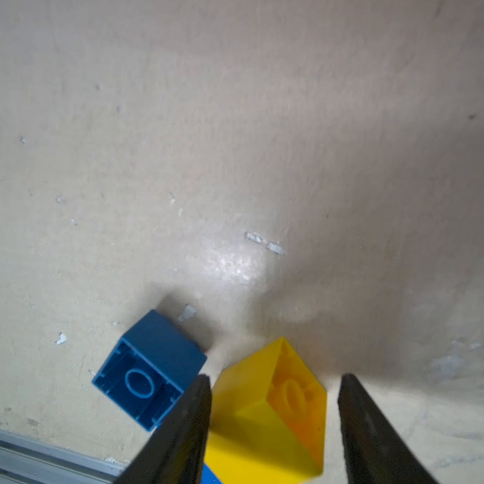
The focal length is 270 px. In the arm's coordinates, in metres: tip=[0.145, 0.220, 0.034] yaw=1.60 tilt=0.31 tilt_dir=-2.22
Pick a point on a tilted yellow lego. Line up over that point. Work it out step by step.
Tilted yellow lego: at (270, 414)
Where the gripper would land: (272, 394)
Gap right in the picture ≈ 0.001 m
Gap up in the picture ≈ 0.000 m
Picture right, in the arm's axes = (cos(yaw), sin(yaw)) = (cos(1.60), sin(1.60)) = (-0.029, 1.000)
Picture up, in the arm's axes = (-sin(yaw), cos(yaw)) = (-1.000, -0.029)
Move = gap right × picture right + gap up × picture up = 0.001 × (-0.029, 1.000) + 0.000 × (-1.000, -0.029) = (0.000, 0.001) m
Target = tip + move = (0.145, 0.220) + (0.000, 0.001) = (0.145, 0.221) m
Distance to move = √(0.000² + 0.001²) = 0.001 m
Lined up before the move (within 0.02 m)? 0.001 < 0.02, so yes
